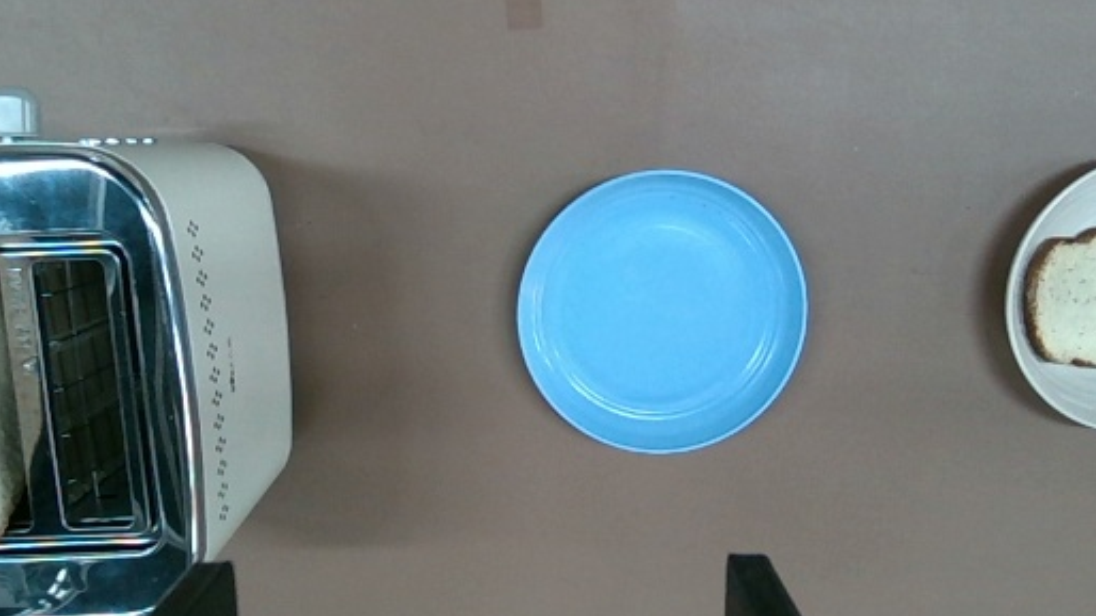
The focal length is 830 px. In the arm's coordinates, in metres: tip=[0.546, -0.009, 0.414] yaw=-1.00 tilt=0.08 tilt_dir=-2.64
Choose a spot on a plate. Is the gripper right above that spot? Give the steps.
Plate: pixel (664, 293)
Going straight down, the gripper lands at: (528, 252)
Offset right in the image ≈ 0.095 m
Offset up in the image ≈ -0.030 m
Image right, in the arm's axes = (cos(yaw), sin(yaw)) = (cos(-1.00), sin(-1.00)) = (0.540, -0.841)
Image up, in the arm's axes = (-sin(yaw), cos(yaw)) = (0.841, 0.540)
Move = offset right × image right + offset up × image up = 0.095 × (0.540, -0.841) + (-0.030) × (0.841, 0.540) = (0.026, -0.096) m
New position = tip + move = (0.546, -0.009) + (0.026, -0.096) = (0.572, -0.105) m
Length of the move = √(0.026² + (-0.096)²) = 0.099 m
Lined up (within 0.02 m)? 0.099 ≥ 0.02, so no
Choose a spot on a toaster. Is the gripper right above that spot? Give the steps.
Toaster: pixel (129, 250)
Going straight down, the gripper lands at: (528, 252)
Offset right in the image ≈ -0.189 m
Offset up in the image ≈ 0.031 m
Image right, in the arm's axes = (cos(yaw), sin(yaw)) = (cos(-1.00), sin(-1.00)) = (0.540, -0.841)
Image up, in the arm's axes = (-sin(yaw), cos(yaw)) = (0.841, 0.540)
Move = offset right × image right + offset up × image up = -0.189 × (0.540, -0.841) + 0.031 × (0.841, 0.540) = (-0.076, 0.176) m
New position = tip + move = (0.546, -0.009) + (-0.076, 0.176) = (0.470, 0.167) m
Length of the move = √((-0.076)² + 0.176²) = 0.192 m
Lined up (within 0.02 m)? 0.192 ≥ 0.02, so no
